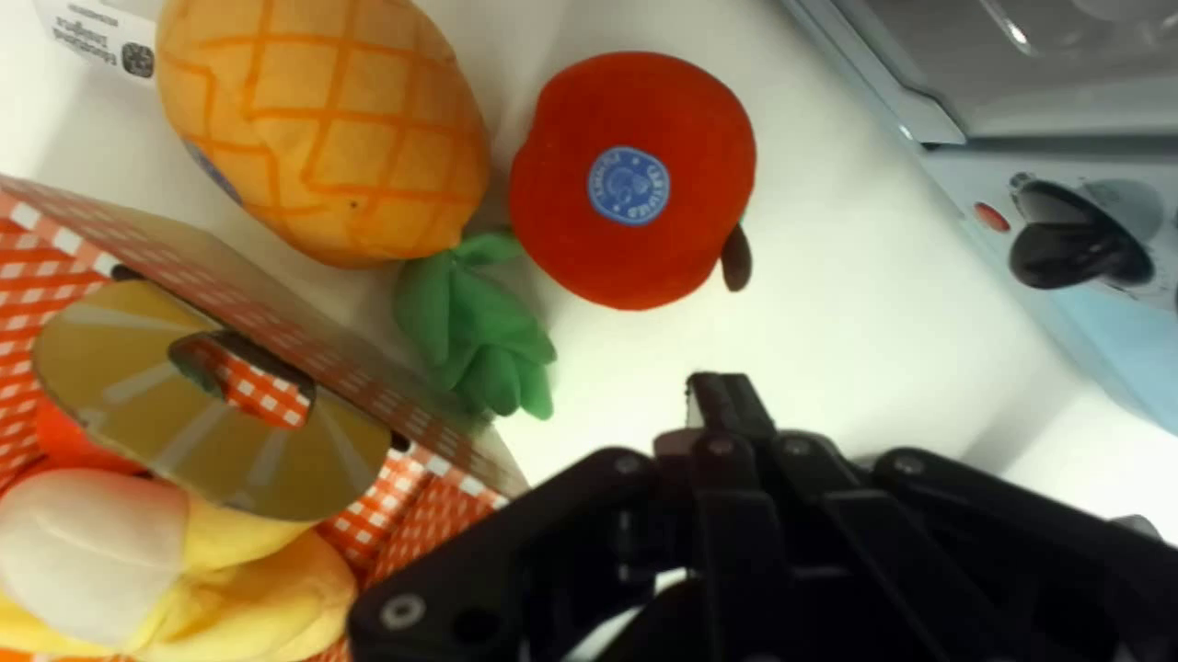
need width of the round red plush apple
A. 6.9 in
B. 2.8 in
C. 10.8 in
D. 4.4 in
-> B. 2.8 in
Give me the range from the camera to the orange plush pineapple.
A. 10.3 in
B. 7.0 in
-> B. 7.0 in
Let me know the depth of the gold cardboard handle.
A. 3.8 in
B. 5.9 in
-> B. 5.9 in
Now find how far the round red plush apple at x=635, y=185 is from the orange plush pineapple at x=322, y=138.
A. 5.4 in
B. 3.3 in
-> B. 3.3 in
